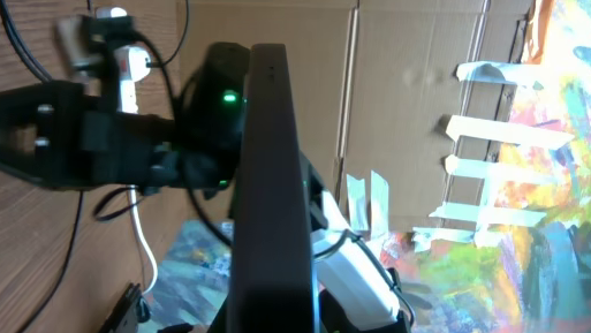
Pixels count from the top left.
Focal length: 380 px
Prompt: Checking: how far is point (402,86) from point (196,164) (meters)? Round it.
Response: 0.79 meters

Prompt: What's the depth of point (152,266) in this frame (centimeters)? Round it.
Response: 78 centimeters

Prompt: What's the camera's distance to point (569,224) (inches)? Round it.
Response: 44 inches

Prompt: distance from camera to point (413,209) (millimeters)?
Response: 1073 millimeters

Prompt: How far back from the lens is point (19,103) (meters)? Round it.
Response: 0.22 meters

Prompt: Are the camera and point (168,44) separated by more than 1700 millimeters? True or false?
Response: false

